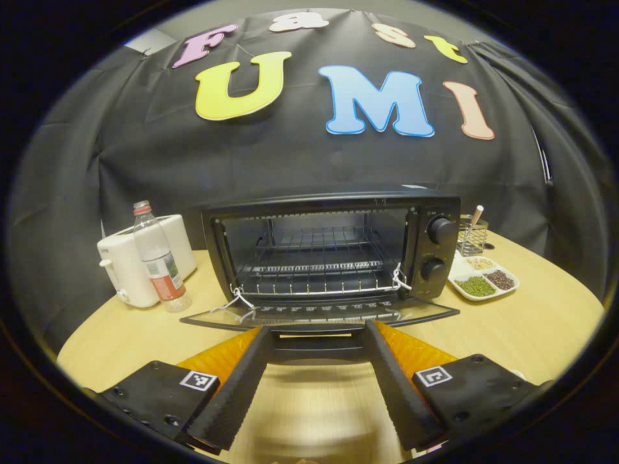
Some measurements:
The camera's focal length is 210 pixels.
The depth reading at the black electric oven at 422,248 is 248 millimeters.
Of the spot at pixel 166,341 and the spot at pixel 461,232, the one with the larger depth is the spot at pixel 461,232.
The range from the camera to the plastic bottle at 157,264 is 290 millimeters.
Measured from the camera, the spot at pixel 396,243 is 299 millimeters away.
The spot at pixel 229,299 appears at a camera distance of 312 millimeters.
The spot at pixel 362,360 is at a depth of 125 millimeters.
